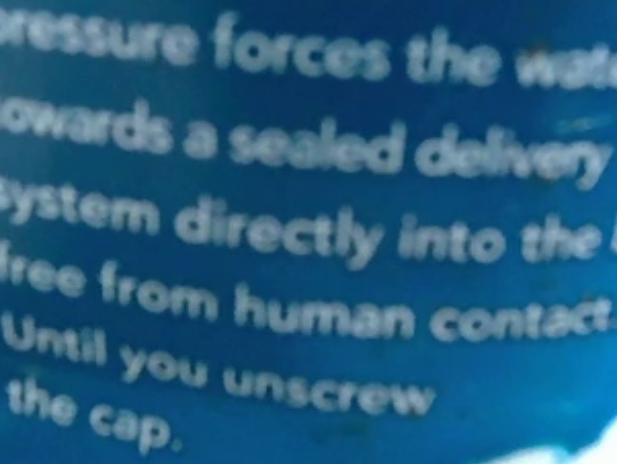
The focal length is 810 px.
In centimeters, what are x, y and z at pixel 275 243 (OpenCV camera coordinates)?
(-0.2, 0.1, 4.9)

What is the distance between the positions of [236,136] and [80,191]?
0.010 m

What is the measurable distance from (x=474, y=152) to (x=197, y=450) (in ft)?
0.084

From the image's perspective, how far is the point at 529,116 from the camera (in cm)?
4.8

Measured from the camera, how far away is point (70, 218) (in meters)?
0.049

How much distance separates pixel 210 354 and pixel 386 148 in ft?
0.055

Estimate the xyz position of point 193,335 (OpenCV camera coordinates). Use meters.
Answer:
(-0.007, 0.006, 0.051)

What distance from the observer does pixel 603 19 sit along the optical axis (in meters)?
0.047

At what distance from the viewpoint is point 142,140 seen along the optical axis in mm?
47

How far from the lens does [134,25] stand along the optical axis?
0.045 meters

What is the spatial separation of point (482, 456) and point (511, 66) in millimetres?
25

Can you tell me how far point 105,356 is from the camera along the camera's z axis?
0.052 meters

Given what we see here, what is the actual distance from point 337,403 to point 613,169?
22 millimetres

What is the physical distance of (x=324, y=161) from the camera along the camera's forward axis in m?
0.048

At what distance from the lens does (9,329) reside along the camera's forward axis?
5.2 centimetres

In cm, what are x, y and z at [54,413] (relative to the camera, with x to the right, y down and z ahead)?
(-1.6, 1.2, 5.3)

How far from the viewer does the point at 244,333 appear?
0.167 ft
